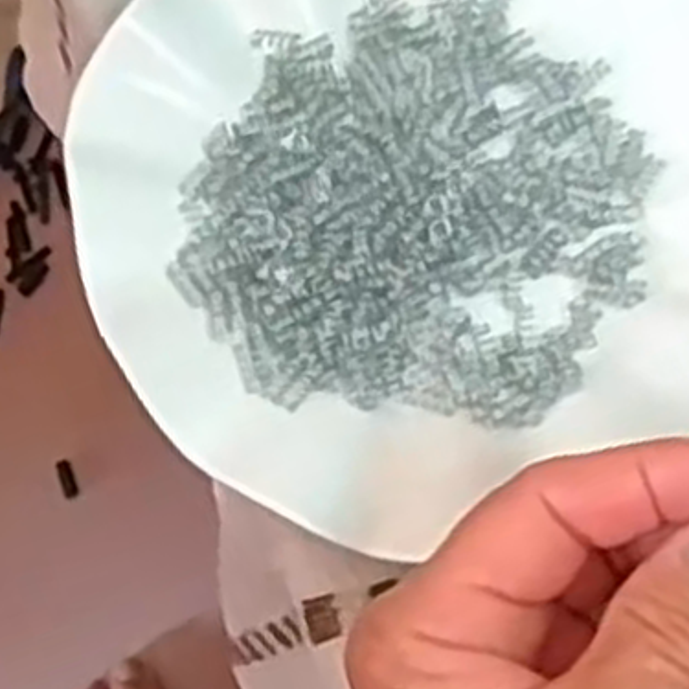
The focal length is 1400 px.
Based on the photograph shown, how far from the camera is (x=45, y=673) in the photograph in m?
0.836

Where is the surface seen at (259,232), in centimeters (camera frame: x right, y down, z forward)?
(-2.2, -2.8, 35.5)

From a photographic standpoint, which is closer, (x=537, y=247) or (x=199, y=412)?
(x=199, y=412)

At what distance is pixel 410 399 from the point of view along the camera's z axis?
35.1 centimetres

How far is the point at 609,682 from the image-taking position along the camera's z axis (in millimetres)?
262

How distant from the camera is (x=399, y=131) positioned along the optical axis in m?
0.371

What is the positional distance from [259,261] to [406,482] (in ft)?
0.219

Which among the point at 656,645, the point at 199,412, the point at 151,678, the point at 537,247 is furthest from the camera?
the point at 151,678

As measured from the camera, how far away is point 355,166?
1.198ft

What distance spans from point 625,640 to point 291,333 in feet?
0.387

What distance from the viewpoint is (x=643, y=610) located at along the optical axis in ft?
0.890

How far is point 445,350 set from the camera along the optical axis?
1.165 ft

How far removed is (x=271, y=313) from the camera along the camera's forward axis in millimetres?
346

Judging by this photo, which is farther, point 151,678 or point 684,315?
point 151,678

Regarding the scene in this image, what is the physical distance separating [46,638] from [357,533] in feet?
1.852

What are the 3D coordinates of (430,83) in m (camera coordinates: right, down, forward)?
(0.023, -0.070, 0.378)

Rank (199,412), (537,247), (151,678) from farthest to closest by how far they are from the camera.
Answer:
(151,678) > (537,247) > (199,412)

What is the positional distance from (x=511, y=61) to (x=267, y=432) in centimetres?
12.5

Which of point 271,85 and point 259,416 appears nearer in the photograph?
point 259,416

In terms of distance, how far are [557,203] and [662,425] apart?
0.066 metres

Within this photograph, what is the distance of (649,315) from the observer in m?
0.360

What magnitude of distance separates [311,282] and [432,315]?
0.105 ft

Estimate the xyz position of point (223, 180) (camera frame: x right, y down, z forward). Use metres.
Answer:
(-0.031, -0.042, 0.358)
